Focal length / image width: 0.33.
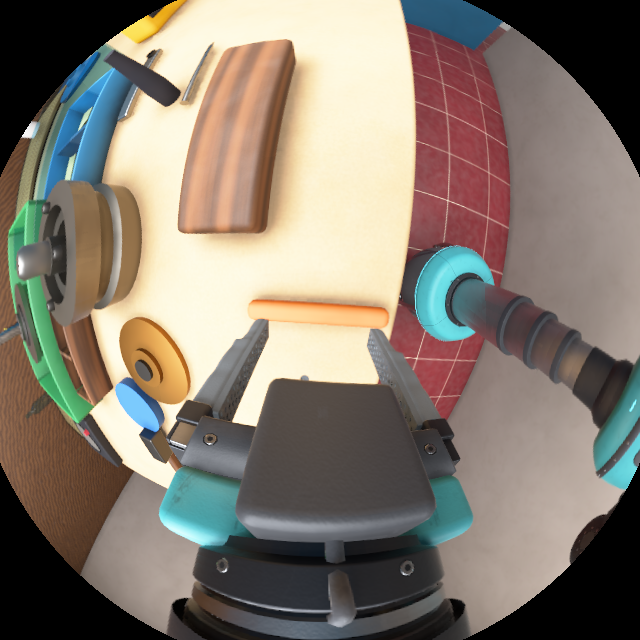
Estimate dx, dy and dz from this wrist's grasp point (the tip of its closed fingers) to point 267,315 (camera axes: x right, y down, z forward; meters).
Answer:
(-0.063, -0.016, 0.083)

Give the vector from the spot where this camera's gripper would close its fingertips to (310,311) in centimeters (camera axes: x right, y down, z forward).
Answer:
(-1.0, -2.1, 8.1)

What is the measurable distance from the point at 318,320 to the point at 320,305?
18 millimetres

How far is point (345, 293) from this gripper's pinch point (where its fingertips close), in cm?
11.3

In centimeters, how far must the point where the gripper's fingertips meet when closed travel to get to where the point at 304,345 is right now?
12.9

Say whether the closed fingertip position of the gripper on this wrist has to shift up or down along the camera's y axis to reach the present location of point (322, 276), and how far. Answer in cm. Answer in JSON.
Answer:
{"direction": "up", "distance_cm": 6.5}

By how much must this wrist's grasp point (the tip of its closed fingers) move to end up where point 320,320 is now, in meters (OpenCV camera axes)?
(0.001, -0.010, 0.084)

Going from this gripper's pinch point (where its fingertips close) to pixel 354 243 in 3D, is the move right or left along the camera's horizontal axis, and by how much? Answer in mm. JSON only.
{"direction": "right", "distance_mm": 43}

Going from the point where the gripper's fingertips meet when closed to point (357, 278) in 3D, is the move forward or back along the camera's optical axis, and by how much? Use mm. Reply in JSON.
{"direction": "forward", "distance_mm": 91}

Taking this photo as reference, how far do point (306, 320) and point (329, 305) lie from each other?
3.3 cm

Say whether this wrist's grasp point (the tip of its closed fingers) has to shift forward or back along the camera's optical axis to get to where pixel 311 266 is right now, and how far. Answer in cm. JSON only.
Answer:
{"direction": "forward", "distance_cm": 8.7}

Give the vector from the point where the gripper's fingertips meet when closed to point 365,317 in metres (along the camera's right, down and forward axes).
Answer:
(0.055, -0.014, 0.081)

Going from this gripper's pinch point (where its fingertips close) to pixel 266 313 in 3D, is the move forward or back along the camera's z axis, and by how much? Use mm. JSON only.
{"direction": "forward", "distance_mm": 82}

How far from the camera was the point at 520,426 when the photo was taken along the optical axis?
2.103 ft

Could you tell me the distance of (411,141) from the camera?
0.626 ft

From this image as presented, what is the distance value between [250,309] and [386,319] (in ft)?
0.550

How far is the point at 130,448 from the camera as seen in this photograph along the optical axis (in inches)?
18.88

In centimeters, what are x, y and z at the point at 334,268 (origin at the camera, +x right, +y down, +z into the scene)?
(1.8, -6.4, 25.6)

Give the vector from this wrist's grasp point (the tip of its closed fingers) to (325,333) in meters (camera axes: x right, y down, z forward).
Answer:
(0.008, 0.008, 0.118)

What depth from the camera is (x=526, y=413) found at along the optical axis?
0.629 meters
